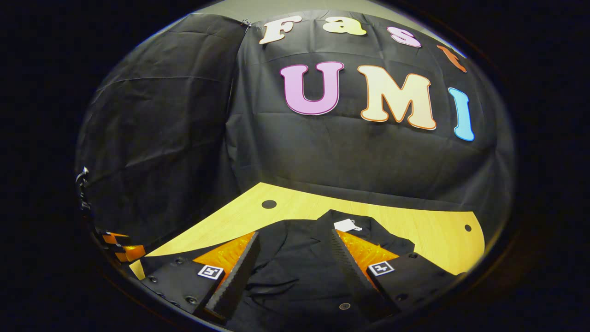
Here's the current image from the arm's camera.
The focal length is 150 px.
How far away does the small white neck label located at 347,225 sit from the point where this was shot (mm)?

Looking through the camera, the small white neck label located at 347,225 is about 407 millimeters away.

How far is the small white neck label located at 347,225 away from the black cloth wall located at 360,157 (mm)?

In the real scene, the small white neck label located at 347,225 and the black cloth wall located at 360,157 are separated by 368 millimeters, point to point.

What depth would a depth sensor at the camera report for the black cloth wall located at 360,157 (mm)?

The black cloth wall located at 360,157 sits 620 millimeters from the camera.

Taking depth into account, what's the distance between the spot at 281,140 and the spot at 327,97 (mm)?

A string stretched from the spot at 281,140 to the spot at 327,97 would measure 329 millimeters.

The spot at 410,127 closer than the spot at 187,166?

yes

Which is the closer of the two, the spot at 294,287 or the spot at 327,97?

In this photo, of the spot at 294,287 and the spot at 327,97, the one closer to the camera is the spot at 294,287.

